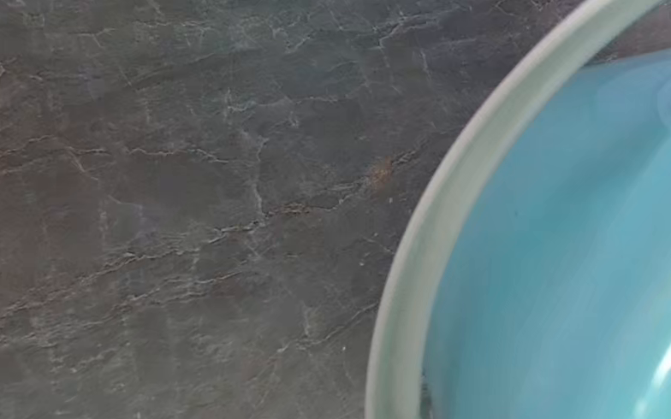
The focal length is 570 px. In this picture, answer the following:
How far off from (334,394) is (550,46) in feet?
0.77

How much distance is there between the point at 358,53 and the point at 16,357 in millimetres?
208

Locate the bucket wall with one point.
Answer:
(581, 278)

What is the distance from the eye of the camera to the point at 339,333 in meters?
0.31

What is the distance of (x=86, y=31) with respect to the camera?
14.12 inches

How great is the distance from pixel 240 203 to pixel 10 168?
10.7cm

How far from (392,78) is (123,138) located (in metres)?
0.14

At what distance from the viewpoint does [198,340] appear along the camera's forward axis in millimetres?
313

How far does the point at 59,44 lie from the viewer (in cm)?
35.8

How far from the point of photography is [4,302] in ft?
1.07

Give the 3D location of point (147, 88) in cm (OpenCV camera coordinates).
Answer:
(-9.2, -6.1, 34.8)

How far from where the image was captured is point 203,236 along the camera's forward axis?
1.067ft

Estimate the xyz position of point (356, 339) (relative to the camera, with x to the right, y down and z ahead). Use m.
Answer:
(0.014, 0.060, 0.305)

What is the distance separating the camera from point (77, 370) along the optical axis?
1.039 ft

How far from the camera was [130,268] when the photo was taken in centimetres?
32.5
